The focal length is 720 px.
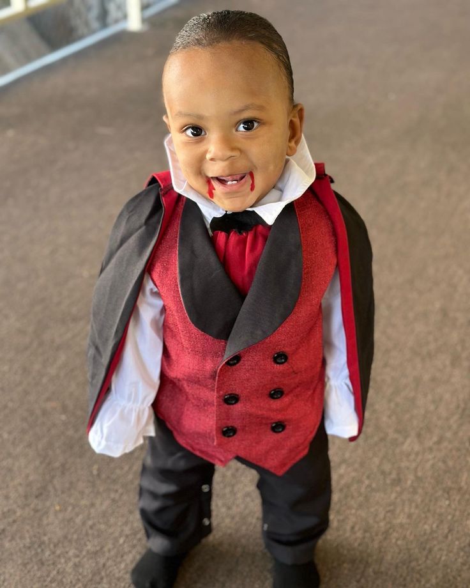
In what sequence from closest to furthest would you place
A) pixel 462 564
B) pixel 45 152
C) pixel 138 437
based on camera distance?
1. pixel 138 437
2. pixel 462 564
3. pixel 45 152

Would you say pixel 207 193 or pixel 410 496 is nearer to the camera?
pixel 207 193

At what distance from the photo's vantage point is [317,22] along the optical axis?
3670 mm

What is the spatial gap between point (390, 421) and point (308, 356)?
0.62 metres

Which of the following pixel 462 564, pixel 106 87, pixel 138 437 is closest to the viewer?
pixel 138 437

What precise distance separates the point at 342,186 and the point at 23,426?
1.28 m

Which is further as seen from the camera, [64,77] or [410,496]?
[64,77]

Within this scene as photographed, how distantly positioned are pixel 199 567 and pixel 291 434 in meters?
0.40

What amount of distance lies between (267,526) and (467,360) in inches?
28.0

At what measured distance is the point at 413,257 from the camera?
1966mm

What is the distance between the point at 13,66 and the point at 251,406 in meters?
2.57

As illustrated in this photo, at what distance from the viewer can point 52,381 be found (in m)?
1.59

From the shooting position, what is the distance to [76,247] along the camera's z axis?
200 centimetres

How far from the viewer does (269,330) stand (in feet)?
2.84

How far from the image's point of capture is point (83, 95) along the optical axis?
289 centimetres

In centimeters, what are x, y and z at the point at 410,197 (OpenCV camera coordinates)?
(54, -30, 224)

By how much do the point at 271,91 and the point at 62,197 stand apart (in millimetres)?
1571

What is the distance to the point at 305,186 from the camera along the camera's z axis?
0.85 meters

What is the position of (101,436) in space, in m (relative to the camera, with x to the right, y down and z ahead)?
(-0.19, 0.20, 1.02)

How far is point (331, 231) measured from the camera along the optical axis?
0.90 metres

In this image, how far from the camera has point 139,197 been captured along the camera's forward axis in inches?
35.9

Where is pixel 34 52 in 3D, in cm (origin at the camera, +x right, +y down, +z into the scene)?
(-88, -107, 318)

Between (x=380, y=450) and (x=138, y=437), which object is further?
(x=380, y=450)
